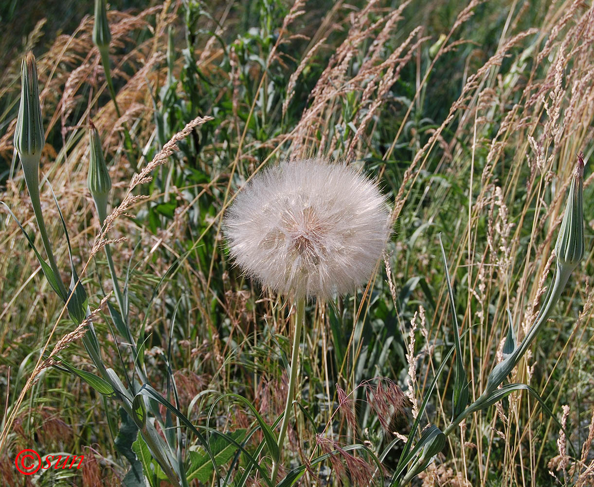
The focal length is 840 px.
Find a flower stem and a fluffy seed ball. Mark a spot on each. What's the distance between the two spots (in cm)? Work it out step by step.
Flower stem: at (292, 378), depth ~ 48.4 cm
Fluffy seed ball: at (308, 228), depth ~ 48.9 cm
Gap in the image plane ~ 8.7 cm
Depth gap = 48.9 - 48.4 = 0.5 cm
Distance = sqrt(gap in the image plane**2 + depth gap**2) = sqrt(8.7**2 + 0.5**2) = 8.7 cm
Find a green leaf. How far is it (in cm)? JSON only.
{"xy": [460, 371], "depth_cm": 47.0}
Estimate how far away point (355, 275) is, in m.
0.479
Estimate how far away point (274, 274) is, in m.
0.484
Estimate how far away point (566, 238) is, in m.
0.451
